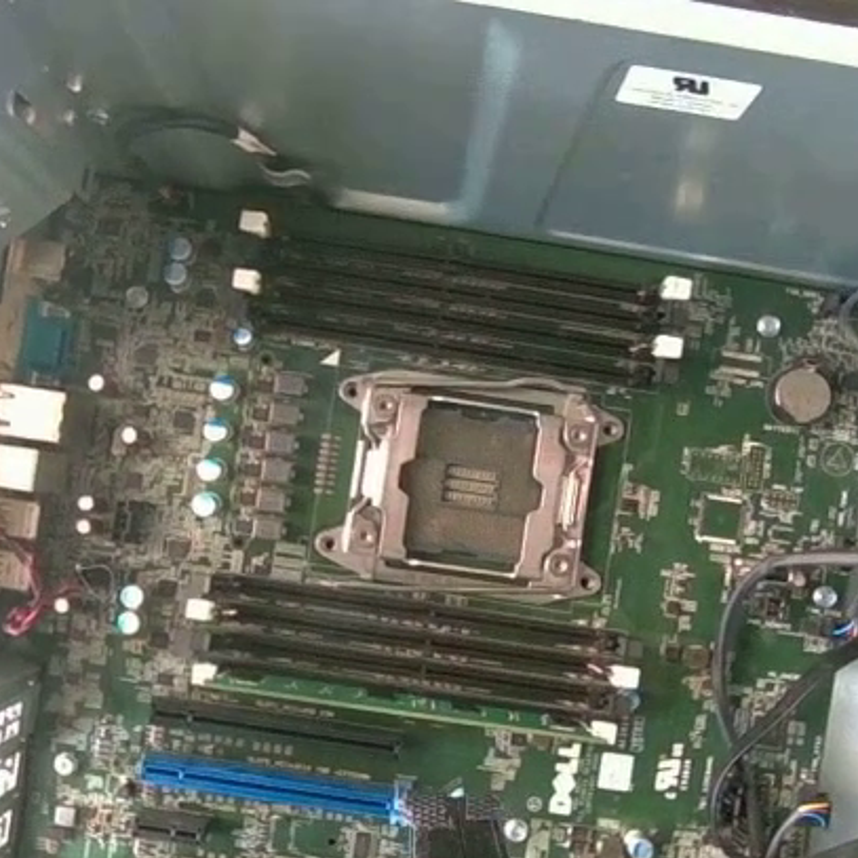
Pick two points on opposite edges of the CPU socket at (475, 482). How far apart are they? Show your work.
Real size ≈ 8.4 cm
Edges: (354, 467), (586, 497)
Apparent size = √((586 − 354)² + (497 − 467)²) = 234 px
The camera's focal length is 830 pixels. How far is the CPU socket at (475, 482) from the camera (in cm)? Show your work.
Depth = focal length × real size / apparent size = 830 × 8.4 / 234 = 29.8 cm
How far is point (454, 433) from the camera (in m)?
0.302
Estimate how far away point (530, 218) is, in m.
0.286
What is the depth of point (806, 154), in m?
0.215
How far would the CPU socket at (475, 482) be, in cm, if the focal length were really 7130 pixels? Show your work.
Depth = focal length × real size / apparent size = 7130 × 8.4 / 234 = 255.9 cm
